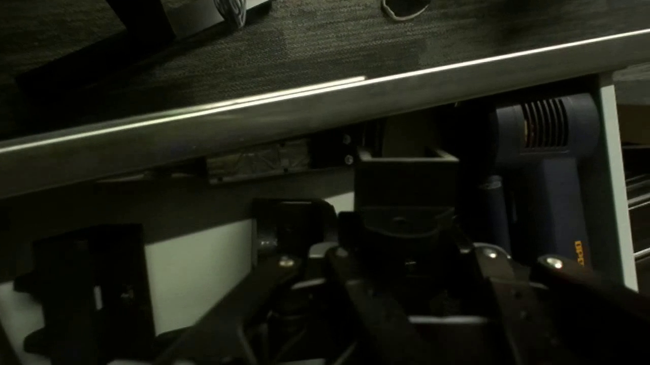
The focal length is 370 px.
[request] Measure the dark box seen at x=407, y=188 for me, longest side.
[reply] My estimate is 4.1 centimeters.
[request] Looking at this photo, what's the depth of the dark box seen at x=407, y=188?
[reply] Around 15.2 centimeters.
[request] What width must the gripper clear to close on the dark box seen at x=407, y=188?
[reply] 2.0 centimeters, roughly.
